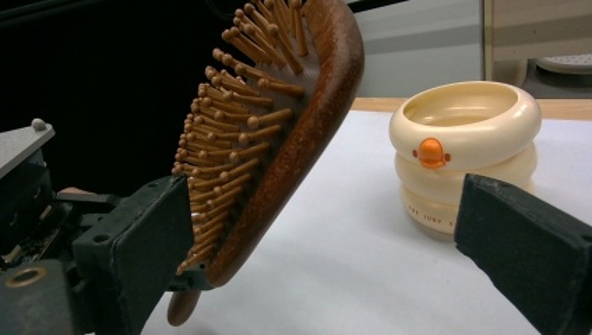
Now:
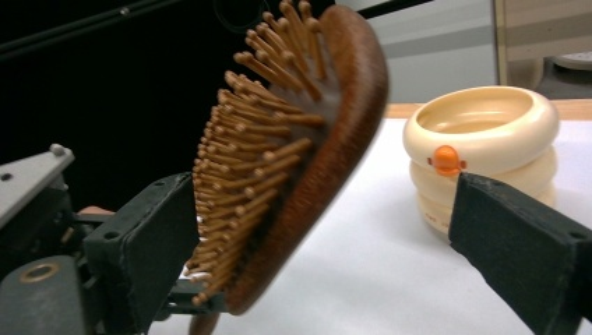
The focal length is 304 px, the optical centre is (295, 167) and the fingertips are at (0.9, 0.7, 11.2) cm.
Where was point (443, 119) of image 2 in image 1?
[429, 112]
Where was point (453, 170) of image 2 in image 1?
[437, 163]
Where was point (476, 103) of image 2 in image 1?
[462, 98]
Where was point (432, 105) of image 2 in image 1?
[419, 98]
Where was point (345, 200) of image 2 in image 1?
[329, 190]
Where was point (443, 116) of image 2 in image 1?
[429, 110]
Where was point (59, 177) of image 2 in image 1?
[38, 153]
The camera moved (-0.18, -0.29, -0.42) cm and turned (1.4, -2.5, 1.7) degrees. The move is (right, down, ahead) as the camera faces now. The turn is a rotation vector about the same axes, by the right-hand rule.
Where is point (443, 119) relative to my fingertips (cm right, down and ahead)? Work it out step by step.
In image 1: (429, 112)
Lens distortion: small
Corrected for the turn = (429, 112) rotated by (-1.4, 2.5, -1.7) degrees = (443, 114)
Parallax in y = 114 - 119 = -5 px, too small to triangulate
Depth by eye ~ 26.2 cm
Right of the camera = (x - centre x) * depth / focal length = (443 - 295) * 26.2 / 304 = 12.8 cm
Down from the camera = (y - centre y) * depth / focal length = (119 - 167) * 26.2 / 304 = -4.1 cm
From the fingertips = (right, down, depth) - fingertips = (12.8, -4.1, 26.2) - (0.9, 0.7, 11.2) = (11.9, -4.8, 15.0) cm
Between the fingers? no
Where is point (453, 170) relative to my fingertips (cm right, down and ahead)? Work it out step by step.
In image 1: (437, 163)
Lens distortion: small
Corrected for the turn = (437, 163) rotated by (-1.4, 2.5, -1.7) degrees = (453, 166)
Parallax in y = 166 - 170 = -4 px, too small to triangulate
Depth by eye ~ 20.7 cm
Right of the camera = (x - centre x) * depth / focal length = (453 - 295) * 20.7 / 304 = 10.8 cm
Down from the camera = (y - centre y) * depth / focal length = (170 - 167) * 20.7 / 304 = 0.2 cm
From the fingertips = (right, down, depth) - fingertips = (10.8, 0.2, 20.7) - (0.9, 0.7, 11.2) = (9.9, -0.5, 9.5) cm
Between the fingers? no
